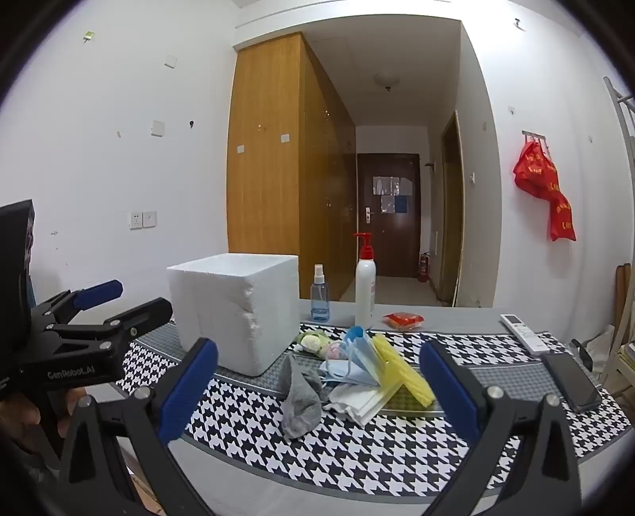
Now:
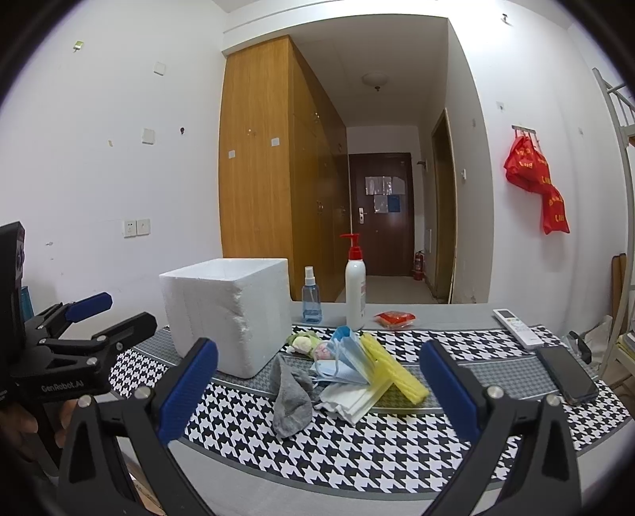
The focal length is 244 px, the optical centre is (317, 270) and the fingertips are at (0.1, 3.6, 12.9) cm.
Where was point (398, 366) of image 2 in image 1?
[409, 368]
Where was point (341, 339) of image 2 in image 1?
[354, 339]
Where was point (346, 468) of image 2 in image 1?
[355, 470]
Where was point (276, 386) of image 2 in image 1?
[285, 385]
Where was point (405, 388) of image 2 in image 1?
[416, 390]
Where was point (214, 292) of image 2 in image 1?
[225, 287]
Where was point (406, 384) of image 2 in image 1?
[417, 387]
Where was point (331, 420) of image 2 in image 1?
[340, 421]
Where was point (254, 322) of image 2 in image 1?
[265, 320]
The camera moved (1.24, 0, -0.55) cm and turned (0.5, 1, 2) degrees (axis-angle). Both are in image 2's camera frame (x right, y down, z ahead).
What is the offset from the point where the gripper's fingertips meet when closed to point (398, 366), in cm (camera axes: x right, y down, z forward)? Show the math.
Same point in image 1: (409, 368)
Lens distortion: too large to triangulate
Estimated depth ≈ 27.2 cm
Right of the camera ≈ 10.0 cm
Down from the camera ≈ 11.9 cm
Offset = (right, down, depth) − fingertips = (10.0, 11.9, 27.2) − (0.1, 3.6, 12.9) = (9.9, 8.3, 14.3) cm
Between the fingers? no
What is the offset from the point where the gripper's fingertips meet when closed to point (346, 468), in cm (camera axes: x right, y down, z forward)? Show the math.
Same point in image 1: (355, 470)
Lens distortion: too large to triangulate
Estimated depth ≈ 18.2 cm
Right of the camera ≈ 2.9 cm
Down from the camera ≈ 19.8 cm
Offset = (right, down, depth) − fingertips = (2.9, 19.8, 18.2) − (0.1, 3.6, 12.9) = (2.8, 16.2, 5.3) cm
Between the fingers? no
